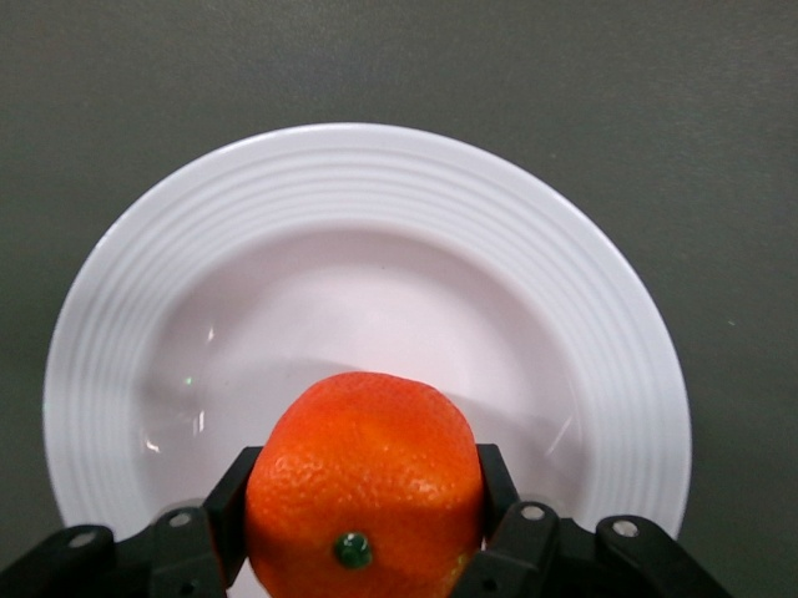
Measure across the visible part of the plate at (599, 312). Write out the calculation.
True size ≈ 20.2 cm
Edges: (53, 332), (665, 329)
Size in pixels = sqrt((665 - 53)^2 + (332 - 329)^2) = 612 px
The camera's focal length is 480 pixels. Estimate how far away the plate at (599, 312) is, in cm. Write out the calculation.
Depth = focal length * true size / size in pixels = 480 * 20.2 / 612 = 15.8 cm
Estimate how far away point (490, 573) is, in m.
0.085
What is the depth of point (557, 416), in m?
0.167
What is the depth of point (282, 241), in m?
0.162
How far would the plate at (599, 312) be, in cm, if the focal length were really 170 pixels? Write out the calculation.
Depth = focal length * true size / size in pixels = 170 * 20.2 / 612 = 5.6 cm
